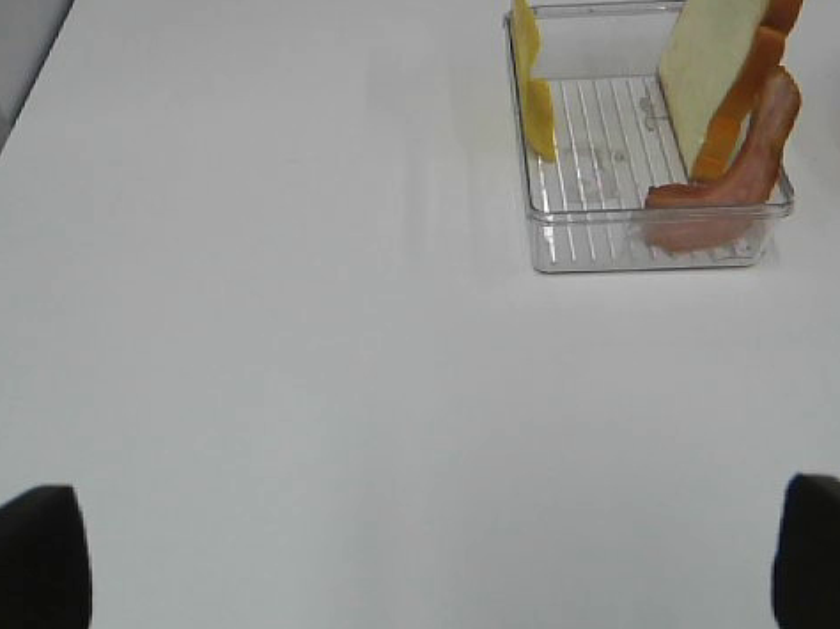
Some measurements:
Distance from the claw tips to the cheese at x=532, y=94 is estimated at 42.0 cm.
